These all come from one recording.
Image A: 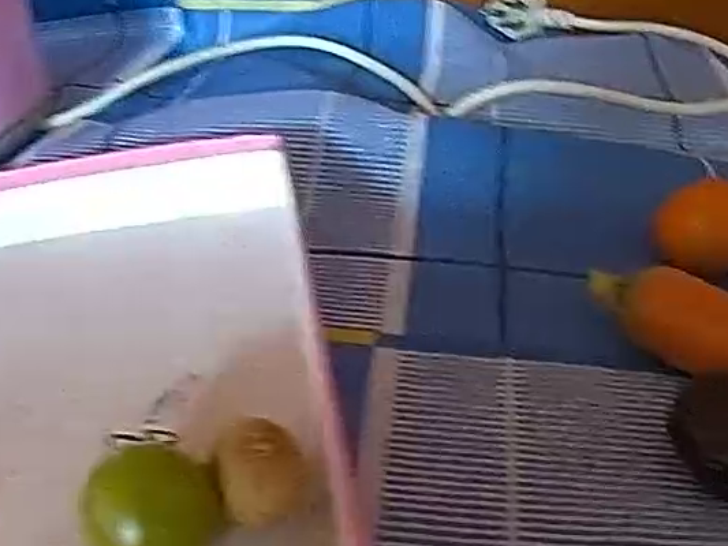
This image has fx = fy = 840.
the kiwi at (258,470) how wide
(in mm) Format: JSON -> {"answer_mm": 22}
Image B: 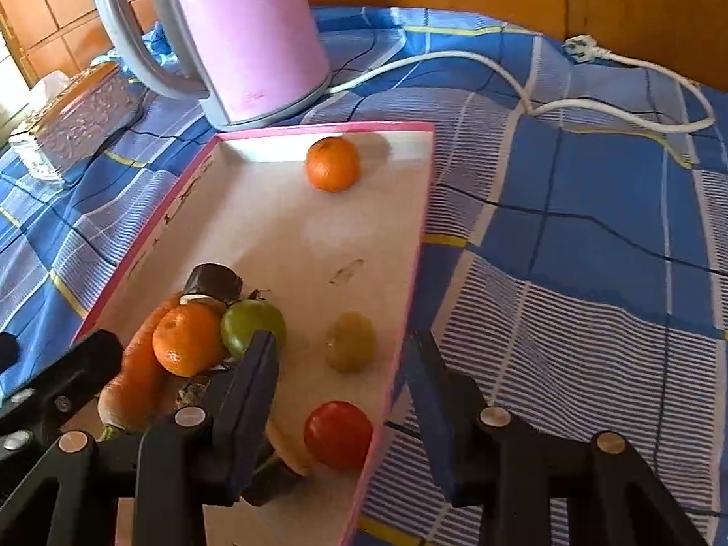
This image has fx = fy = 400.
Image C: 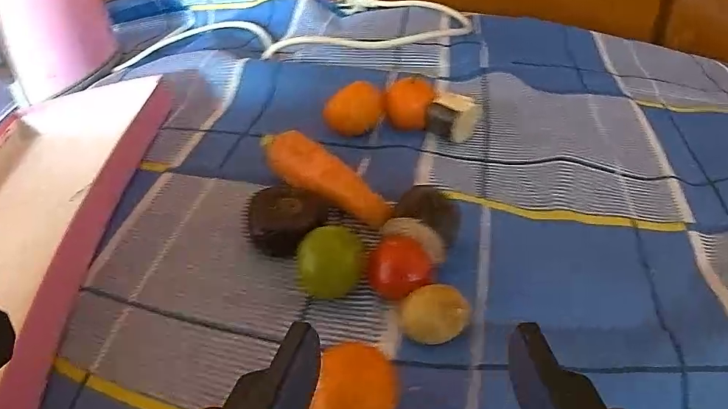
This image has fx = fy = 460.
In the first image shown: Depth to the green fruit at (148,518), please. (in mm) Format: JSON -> {"answer_mm": 169}
